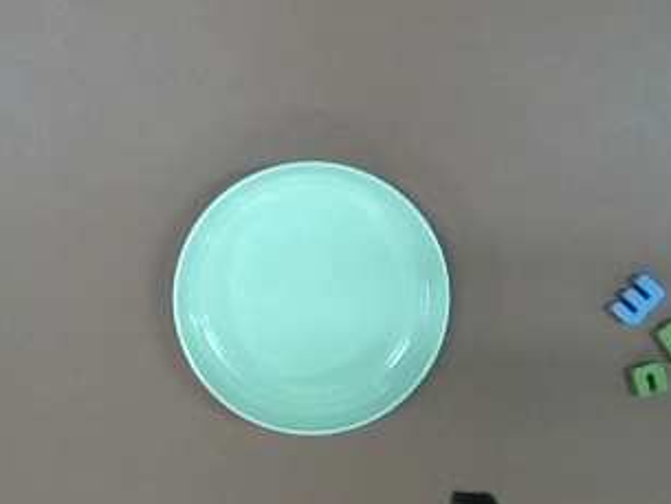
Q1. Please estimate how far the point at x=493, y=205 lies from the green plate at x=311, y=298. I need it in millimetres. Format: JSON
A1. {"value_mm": 153}

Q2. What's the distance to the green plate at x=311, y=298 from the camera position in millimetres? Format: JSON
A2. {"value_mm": 642}

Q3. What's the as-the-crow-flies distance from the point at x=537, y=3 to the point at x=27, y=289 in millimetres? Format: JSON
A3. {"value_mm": 436}

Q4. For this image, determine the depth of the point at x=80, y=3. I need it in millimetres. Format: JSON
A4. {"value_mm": 606}

